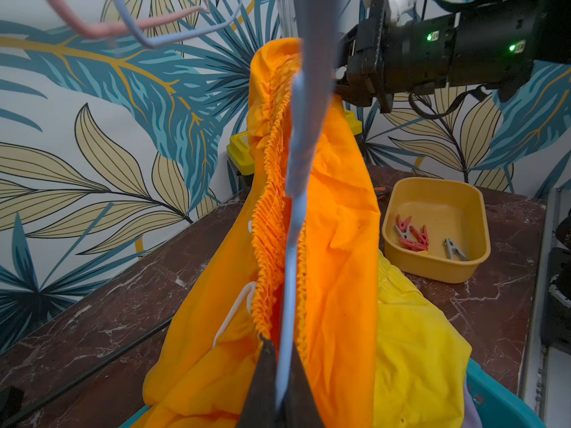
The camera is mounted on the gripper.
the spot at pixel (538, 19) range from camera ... 183 millimeters.
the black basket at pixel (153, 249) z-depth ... Black basket not visible.
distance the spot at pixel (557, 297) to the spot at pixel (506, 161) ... 364 millimeters.
